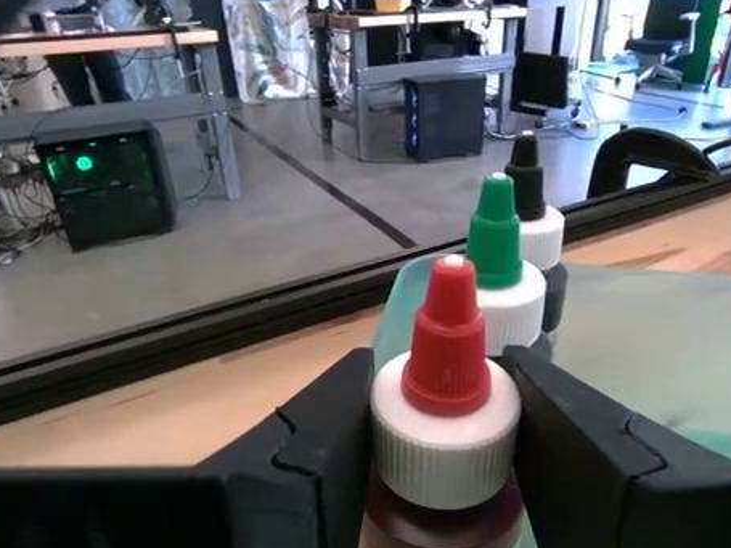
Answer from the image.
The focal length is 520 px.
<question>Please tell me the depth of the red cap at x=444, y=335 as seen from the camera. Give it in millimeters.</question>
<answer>The depth is 78 mm.</answer>
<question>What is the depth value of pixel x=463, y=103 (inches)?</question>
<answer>It's 121.5 in away.</answer>
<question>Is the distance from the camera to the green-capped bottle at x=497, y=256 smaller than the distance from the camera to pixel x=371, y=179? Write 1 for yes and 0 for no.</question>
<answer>1</answer>
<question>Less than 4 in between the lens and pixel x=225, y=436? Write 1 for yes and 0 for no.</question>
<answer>0</answer>
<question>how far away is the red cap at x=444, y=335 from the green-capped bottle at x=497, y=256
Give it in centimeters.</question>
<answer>The distance is about 4.8 cm.</answer>
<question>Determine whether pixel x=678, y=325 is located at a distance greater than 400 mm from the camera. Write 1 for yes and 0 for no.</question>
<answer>0</answer>
